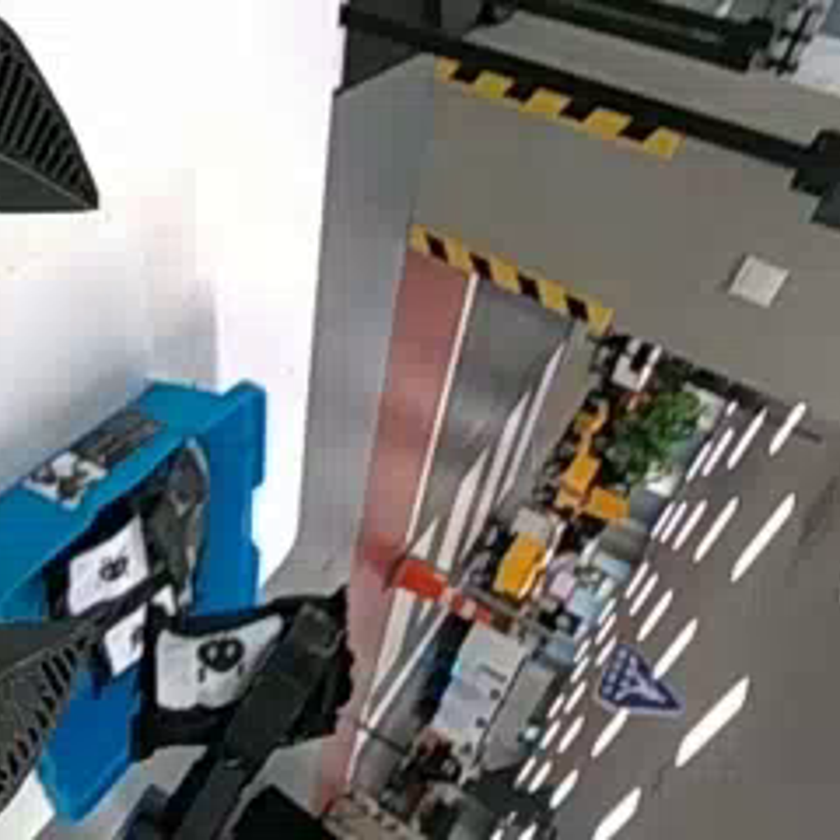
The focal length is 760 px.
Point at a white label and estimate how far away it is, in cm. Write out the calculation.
Location: (110, 568)
Edge pixels: (68, 598), (143, 545)
Apparent size = √((143 - 68)² + (598 - 545)²) = 92 px
Real size ≈ 6.2 cm
Depth = focal length · real size / apparent size = 760 · 6.2 / 92 = 51.2 cm
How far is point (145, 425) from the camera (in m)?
0.49
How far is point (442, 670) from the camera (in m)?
8.80
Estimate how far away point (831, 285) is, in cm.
215.4
